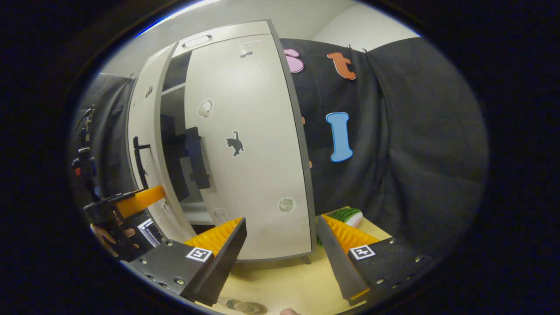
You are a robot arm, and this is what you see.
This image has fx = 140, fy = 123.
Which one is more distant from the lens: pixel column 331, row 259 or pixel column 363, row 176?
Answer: Pixel column 363, row 176
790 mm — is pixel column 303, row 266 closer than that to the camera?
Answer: Yes
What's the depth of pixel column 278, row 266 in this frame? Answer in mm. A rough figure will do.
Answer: 411 mm
